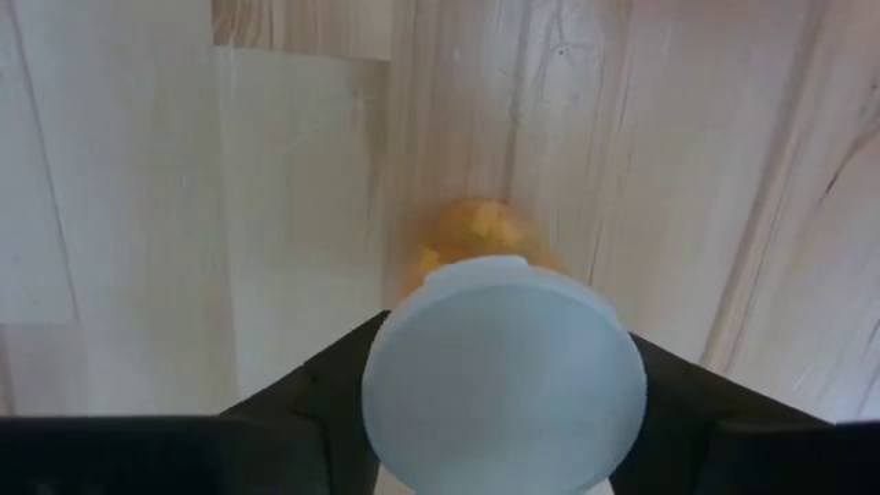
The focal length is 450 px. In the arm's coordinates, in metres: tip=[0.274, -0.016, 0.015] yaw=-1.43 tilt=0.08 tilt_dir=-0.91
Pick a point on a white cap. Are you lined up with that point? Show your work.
White cap: pixel (505, 370)
Spot straight below the gripper: (482, 325)
Error right in the image ≈ -0.002 m
Error up in the image ≈ 0.012 m, ignoring height (the point only appears below the landing spot because of the viewpoint)
Image right, in the arm's axes = (cos(yaw), sin(yaw)) = (cos(-1.43), sin(-1.43)) = (0.140, -0.990)
Image up, in the arm's axes = (-sin(yaw), cos(yaw)) = (0.990, 0.140)
Move = error right * image right + error up * image up = -0.002 * (0.140, -0.990) + 0.012 * (0.990, 0.140) = (0.012, 0.004) m
Goal = tip + move = (0.274, -0.016) + (0.012, 0.004) = (0.286, -0.012) m
Distance to move = sqrt(0.012^2 + 0.004^2) = 0.013 m
Lined up (within 0.02 m)? 0.013 < 0.02, so yes
